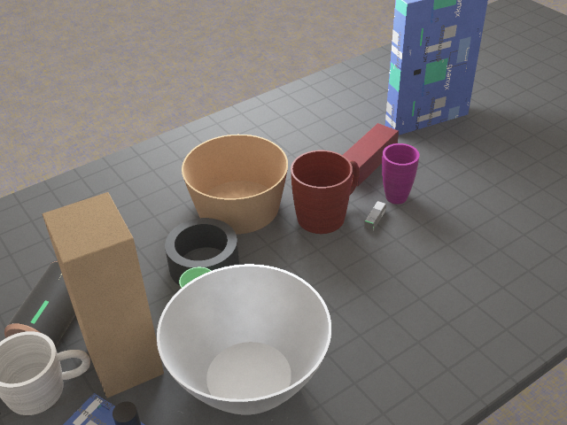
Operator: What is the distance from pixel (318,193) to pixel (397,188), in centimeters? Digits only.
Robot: 15
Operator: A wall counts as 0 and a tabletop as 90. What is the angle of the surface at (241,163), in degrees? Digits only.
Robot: 11
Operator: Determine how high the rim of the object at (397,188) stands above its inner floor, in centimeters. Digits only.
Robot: 8
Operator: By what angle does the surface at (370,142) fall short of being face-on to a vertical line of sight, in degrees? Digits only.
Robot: 0
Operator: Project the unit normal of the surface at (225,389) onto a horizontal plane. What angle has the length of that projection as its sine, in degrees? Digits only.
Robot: 0
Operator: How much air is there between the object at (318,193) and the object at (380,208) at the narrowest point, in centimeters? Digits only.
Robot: 3
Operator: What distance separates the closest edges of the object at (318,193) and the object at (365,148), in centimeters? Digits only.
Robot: 3
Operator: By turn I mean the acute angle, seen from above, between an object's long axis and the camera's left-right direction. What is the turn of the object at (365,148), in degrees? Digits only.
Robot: 53
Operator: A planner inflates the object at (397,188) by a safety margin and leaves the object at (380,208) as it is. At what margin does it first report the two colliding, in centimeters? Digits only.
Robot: 2
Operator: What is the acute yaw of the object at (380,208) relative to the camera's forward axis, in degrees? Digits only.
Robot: 29
